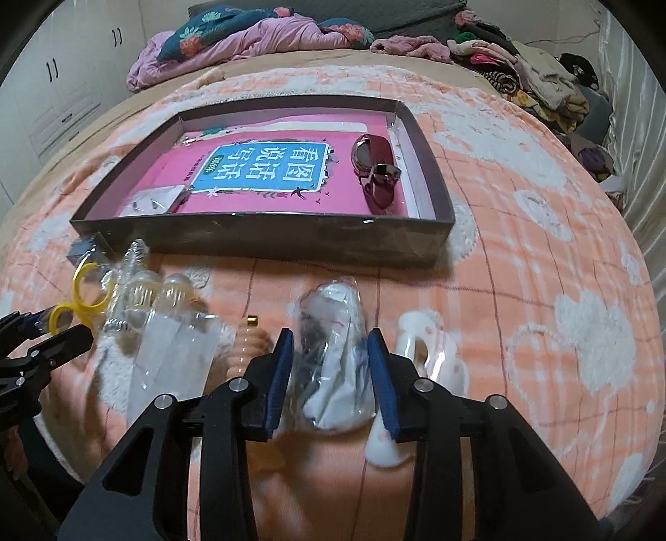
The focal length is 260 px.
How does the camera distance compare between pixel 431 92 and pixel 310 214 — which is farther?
pixel 431 92

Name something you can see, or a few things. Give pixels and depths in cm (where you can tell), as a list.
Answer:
- dark tray (258, 237): 13.9 cm
- watch (373, 167)
- clear packet (333, 358)

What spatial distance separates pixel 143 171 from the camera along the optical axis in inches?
8.79

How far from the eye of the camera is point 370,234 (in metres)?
0.13

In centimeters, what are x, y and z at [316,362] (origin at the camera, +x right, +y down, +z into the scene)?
(-0.6, 3.7, 10.4)

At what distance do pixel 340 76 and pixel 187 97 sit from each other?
0.37 meters

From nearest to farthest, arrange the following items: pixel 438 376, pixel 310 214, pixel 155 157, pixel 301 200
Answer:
pixel 438 376, pixel 310 214, pixel 301 200, pixel 155 157

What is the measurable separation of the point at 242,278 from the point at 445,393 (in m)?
0.13

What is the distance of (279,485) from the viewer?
8.8 cm

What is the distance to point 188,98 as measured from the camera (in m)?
0.44

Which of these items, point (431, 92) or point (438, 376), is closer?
point (438, 376)

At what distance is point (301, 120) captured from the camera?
0.891 ft

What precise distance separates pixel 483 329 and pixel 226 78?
88.6 centimetres

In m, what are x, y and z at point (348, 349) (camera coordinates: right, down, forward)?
(0.008, 0.032, 0.106)

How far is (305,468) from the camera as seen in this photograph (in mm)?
94

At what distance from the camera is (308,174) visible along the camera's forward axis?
0.672 feet

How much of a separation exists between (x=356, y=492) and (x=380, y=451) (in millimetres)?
31

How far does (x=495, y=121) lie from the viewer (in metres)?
0.34
